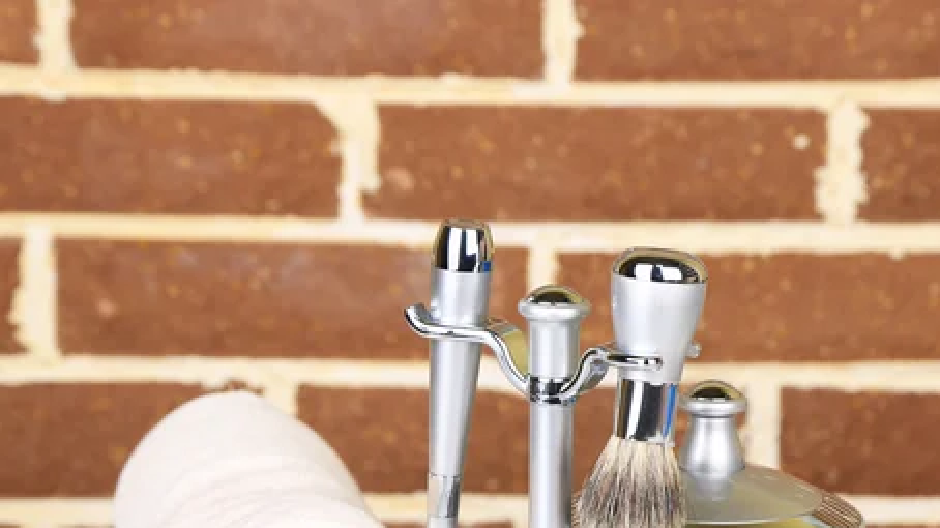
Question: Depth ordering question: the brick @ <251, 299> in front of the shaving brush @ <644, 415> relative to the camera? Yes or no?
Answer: no

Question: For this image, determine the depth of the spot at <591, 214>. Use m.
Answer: 1.257

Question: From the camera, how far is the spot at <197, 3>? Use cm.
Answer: 123.9

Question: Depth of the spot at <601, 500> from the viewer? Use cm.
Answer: 86.0

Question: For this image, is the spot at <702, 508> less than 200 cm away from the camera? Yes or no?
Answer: yes

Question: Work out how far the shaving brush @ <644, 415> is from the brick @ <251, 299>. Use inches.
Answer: 18.0

